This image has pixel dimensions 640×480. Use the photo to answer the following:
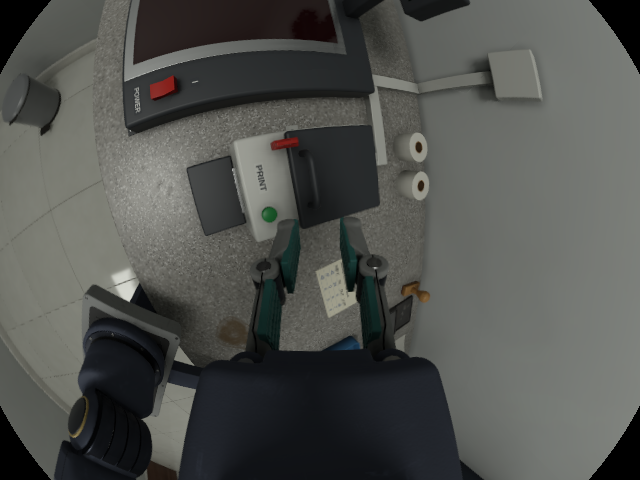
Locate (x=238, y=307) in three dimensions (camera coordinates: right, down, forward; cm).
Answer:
(-14.2, 11.8, 34.9)

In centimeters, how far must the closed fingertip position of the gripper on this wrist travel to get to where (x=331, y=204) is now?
13.5

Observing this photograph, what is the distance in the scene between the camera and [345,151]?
24.9cm

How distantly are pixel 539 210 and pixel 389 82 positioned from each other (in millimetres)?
370

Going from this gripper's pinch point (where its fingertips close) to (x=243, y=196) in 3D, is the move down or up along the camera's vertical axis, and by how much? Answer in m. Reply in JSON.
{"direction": "up", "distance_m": 0.054}

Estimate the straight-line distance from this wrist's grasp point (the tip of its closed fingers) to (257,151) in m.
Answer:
0.142

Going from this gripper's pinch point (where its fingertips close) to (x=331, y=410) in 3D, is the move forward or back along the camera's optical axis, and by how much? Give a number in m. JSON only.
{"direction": "back", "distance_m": 0.097}

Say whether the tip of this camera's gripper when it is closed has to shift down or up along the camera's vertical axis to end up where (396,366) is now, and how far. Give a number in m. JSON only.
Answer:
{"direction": "down", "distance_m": 0.030}

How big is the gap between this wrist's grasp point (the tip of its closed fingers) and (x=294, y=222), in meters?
0.022

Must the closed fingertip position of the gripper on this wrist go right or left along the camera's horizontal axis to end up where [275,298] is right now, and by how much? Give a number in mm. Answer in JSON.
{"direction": "left", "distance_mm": 20}

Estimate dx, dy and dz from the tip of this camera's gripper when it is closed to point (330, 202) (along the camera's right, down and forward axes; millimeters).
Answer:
(13, -49, 125)

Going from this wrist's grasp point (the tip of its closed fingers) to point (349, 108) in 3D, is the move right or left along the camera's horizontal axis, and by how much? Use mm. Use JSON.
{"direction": "right", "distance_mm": 52}

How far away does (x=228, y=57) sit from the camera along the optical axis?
186mm

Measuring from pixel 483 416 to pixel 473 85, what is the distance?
0.919 metres

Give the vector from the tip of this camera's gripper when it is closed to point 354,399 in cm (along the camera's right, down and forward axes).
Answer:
(0.8, 3.4, -9.5)

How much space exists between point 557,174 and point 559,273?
0.177 m

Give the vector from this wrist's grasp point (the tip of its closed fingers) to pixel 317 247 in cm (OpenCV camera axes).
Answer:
(-0.4, 1.0, 25.0)

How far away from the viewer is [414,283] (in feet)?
1.809

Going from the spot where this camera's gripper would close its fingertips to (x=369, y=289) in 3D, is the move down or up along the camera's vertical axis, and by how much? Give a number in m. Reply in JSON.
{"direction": "down", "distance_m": 0.017}

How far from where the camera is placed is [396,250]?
490 mm
